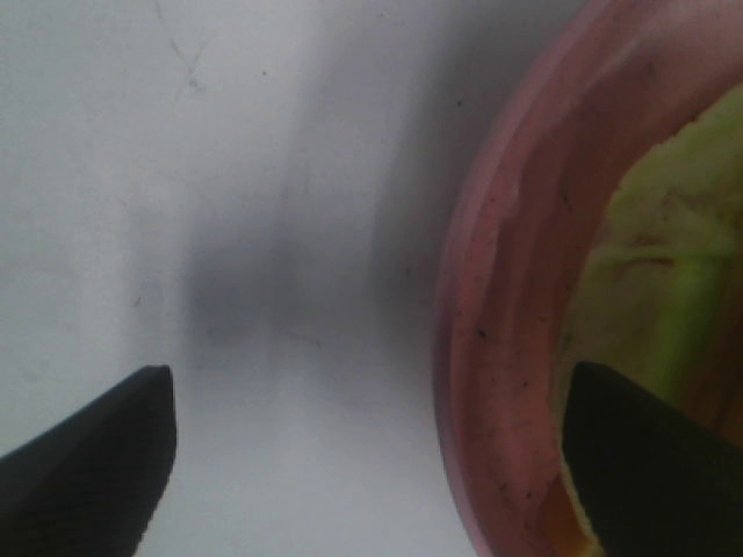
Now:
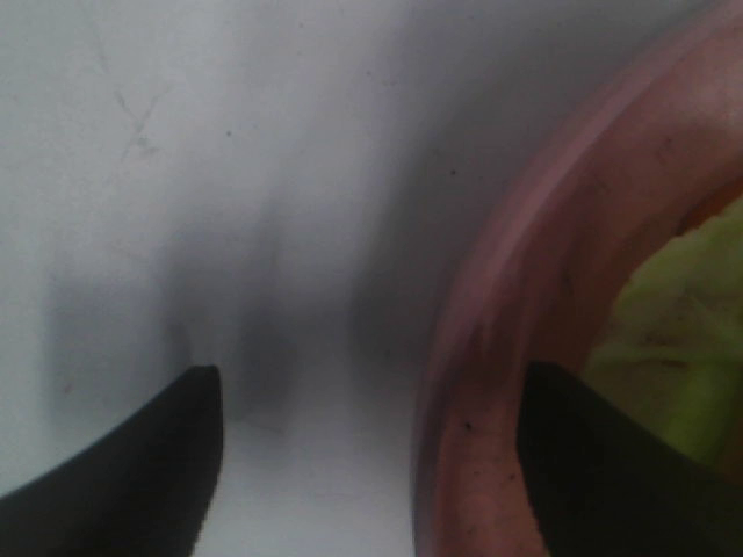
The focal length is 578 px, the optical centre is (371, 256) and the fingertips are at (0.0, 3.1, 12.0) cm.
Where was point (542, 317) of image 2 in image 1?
[545, 226]
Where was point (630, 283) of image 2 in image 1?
[619, 189]
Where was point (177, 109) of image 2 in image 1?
[220, 53]
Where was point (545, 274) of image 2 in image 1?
[545, 187]
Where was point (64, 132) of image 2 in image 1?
[129, 76]
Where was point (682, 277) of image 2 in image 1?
[664, 181]
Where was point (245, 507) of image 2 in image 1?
[289, 414]
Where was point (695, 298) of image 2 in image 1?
[678, 199]
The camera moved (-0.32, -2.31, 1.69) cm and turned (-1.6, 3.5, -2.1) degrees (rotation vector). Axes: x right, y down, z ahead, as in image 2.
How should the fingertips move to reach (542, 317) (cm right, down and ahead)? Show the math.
In image 1: (545, 226)
Lens distortion: small
With the camera's turn undone = (545, 226) rotated by (1.6, -3.5, 2.1) degrees = (509, 216)
Shift in y = 216 - 317 = -101 px
Pixels from centre = 216 - 256 = -40 px
Depth = (focal length × move down - pixels from centre × move ahead) / shift = (578 × (-2.31) - (-40) × 1.69) / (-101) = (-1335.18 - (-67.6)) / (-101) = -1267.58 / (-101) = 12.6 cm
Right of the camera = (x - centre x) × depth / focal length = (542 - 371) × 12.6 / 578 = 3.7 cm
Down from the camera = (y - centre y) × depth / focal length = (317 - 256) × 12.6 / 578 = 1.3 cm
Offset = (right, down, depth) - fingertips = (3.7, 1.3, 12.6) - (0.0, 3.1, 12.0) = (3.7, -1.8, 0.6) cm
Between the fingers? maybe
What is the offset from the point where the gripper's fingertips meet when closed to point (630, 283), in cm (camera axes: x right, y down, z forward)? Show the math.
In image 1: (619, 189)
Lens distortion: small
With the camera's turn undone = (619, 189) rotated by (1.6, -3.5, 2.1) degrees = (581, 183)
Shift in y = 183 - 283 = -100 px
Pixels from centre = 183 - 256 = -73 px
Depth = (focal length × move down - pixels from centre × move ahead) / shift = (578 × (-2.31) - (-73) × 1.69) / (-100) = (-1335.18 - (-123.37)) / (-100) = -1211.81 / (-100) = 12.1 cm
Right of the camera = (x - centre x) × depth / focal length = (630 - 371) × 12.1 / 578 = 5.4 cm
Down from the camera = (y - centre y) × depth / focal length = (283 - 256) × 12.1 / 578 = 0.6 cm
Offset = (right, down, depth) - fingertips = (5.4, 0.6, 12.1) - (0.0, 3.1, 12.0) = (5.4, -2.5, 0.1) cm
Between the fingers? no
